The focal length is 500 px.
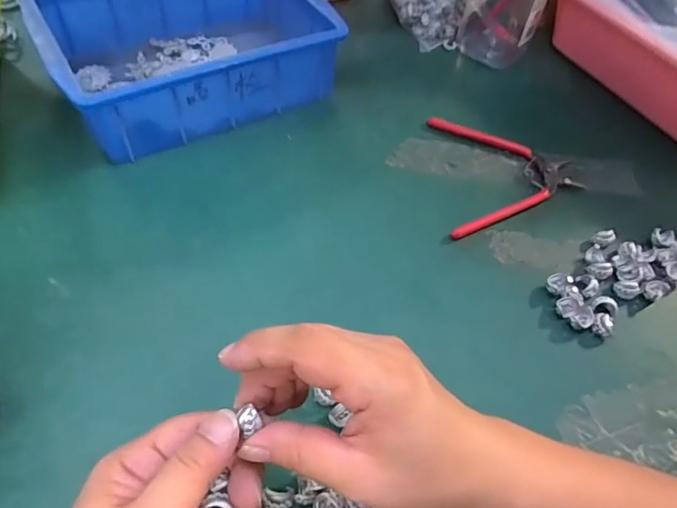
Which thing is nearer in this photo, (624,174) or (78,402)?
(78,402)

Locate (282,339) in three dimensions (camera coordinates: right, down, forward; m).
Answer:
(-0.023, 0.035, 0.207)

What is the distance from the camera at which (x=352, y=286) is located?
0.37 m

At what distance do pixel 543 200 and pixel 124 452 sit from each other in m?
0.36

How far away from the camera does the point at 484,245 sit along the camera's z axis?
1.323 feet

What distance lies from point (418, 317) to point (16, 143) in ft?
1.20

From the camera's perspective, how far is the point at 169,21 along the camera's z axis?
1.691ft

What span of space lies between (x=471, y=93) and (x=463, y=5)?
10.8 centimetres

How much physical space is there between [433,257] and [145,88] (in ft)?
0.84

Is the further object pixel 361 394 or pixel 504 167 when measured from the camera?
pixel 504 167

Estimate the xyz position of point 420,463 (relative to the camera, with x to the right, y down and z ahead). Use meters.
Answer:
(0.033, 0.084, 0.203)

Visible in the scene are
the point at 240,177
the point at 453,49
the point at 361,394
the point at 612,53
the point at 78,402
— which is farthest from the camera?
the point at 453,49

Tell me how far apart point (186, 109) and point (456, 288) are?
0.27m

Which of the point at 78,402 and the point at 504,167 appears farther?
the point at 504,167

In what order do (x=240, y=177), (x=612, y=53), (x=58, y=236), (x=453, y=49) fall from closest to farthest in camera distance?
(x=58, y=236), (x=240, y=177), (x=612, y=53), (x=453, y=49)

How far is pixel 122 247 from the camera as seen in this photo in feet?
1.24

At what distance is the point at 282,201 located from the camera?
41.6cm

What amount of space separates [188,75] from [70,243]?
0.16 meters

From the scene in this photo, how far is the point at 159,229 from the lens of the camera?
392 millimetres

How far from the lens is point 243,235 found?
0.40 meters

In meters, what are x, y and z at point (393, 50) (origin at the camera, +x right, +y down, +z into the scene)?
(0.060, -0.222, 0.552)

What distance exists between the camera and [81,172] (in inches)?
16.34

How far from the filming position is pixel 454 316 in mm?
364
